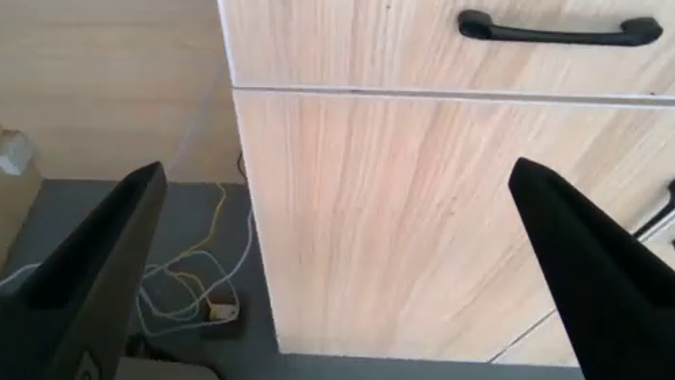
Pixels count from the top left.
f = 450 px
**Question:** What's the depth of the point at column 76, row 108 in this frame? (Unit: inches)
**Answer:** About 40.5 inches

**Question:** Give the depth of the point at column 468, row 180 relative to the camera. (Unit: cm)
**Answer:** About 49.8 centimeters

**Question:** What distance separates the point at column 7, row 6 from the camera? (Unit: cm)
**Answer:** About 80.1 centimeters

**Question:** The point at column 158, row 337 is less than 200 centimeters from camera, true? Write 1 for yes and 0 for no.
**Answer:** 1

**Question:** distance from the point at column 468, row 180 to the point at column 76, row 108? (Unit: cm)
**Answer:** About 95.0 centimeters

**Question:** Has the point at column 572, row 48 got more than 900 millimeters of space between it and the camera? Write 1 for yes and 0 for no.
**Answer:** 0

